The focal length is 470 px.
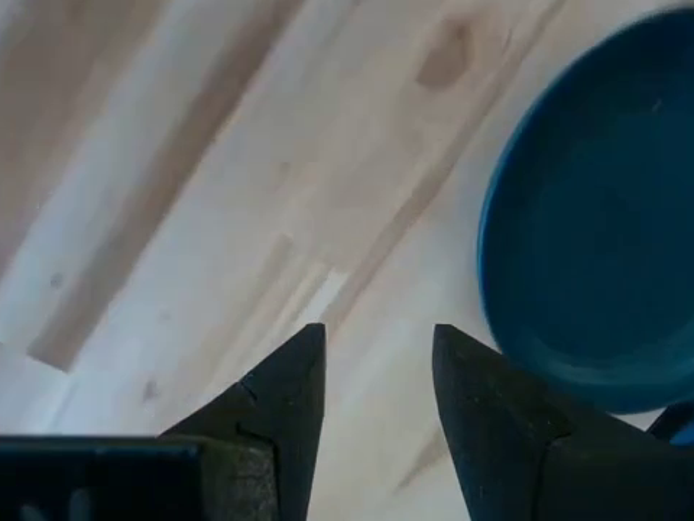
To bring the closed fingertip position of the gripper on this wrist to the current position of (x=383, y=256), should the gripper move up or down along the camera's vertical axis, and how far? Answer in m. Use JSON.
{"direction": "up", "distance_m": 0.022}

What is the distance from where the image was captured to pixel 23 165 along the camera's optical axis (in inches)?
7.64

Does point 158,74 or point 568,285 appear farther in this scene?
point 568,285

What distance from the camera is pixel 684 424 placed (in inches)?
11.80

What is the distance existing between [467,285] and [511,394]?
18.3 cm

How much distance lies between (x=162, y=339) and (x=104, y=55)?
0.128 metres

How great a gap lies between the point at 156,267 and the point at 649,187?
0.252 meters

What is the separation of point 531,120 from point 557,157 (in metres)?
0.037

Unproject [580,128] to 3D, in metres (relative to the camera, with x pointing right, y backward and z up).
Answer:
(0.113, -0.226, 0.064)

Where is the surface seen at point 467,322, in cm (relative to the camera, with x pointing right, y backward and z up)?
(6.6, -25.7, -3.4)

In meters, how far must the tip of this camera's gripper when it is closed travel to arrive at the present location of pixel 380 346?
0.144

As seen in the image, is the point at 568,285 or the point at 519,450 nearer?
the point at 519,450

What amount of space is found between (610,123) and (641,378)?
0.144 meters

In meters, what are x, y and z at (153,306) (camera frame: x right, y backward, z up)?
(-0.092, -0.222, -0.022)

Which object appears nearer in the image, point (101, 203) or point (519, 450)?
point (519, 450)

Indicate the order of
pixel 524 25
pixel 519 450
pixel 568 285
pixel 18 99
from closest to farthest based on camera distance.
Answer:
pixel 519 450, pixel 18 99, pixel 524 25, pixel 568 285

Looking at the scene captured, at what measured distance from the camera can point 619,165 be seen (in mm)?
237

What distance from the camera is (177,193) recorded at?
0.209 m

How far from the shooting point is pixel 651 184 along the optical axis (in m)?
0.245

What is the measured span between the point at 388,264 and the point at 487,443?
16.4 centimetres

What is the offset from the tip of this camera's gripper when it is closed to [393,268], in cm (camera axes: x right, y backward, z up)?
(1.5, -13.0, 1.6)

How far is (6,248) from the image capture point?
202 mm

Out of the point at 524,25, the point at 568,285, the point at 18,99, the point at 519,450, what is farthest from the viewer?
the point at 568,285

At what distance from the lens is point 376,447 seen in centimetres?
27.0

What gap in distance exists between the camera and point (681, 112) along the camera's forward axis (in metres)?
0.235

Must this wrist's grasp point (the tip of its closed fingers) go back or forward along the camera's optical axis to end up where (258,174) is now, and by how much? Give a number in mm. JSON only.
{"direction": "forward", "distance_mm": 104}

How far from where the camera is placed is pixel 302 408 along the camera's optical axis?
0.238 feet
